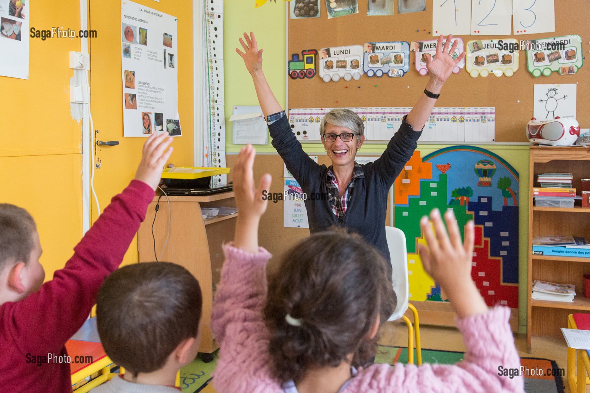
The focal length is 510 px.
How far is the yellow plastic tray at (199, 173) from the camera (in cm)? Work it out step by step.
Opposite edges: (161, 173), (229, 172)
Physical size ≈ 39.0 cm
Size in the image = √((229 − 161)² + (173 − 172)²) = 68 px
Depth = focal length × physical size ÷ size in the image = 510 × 39.0 ÷ 68 = 292.5 cm
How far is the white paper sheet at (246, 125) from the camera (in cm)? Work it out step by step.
Opposite edges: (228, 120), (265, 121)
Physical size ≈ 26.9 cm
Size in the image = √((265 − 228)² + (121 − 120)²) = 37 px
Depth = focal length × physical size ÷ size in the image = 510 × 26.9 ÷ 37 = 370.8 cm
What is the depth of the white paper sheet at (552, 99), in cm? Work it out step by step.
Opposite edges: (533, 101), (576, 101)
Physical size ≈ 26.7 cm
Size in the image = 576 − 533 = 43 px
Depth = focal length × physical size ÷ size in the image = 510 × 26.7 ÷ 43 = 316.7 cm
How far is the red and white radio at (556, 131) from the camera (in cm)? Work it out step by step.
Opposite edges: (526, 131), (580, 131)
Physical size ≈ 31.0 cm
Size in the image = 580 − 526 = 54 px
Depth = focal length × physical size ÷ size in the image = 510 × 31.0 ÷ 54 = 292.8 cm
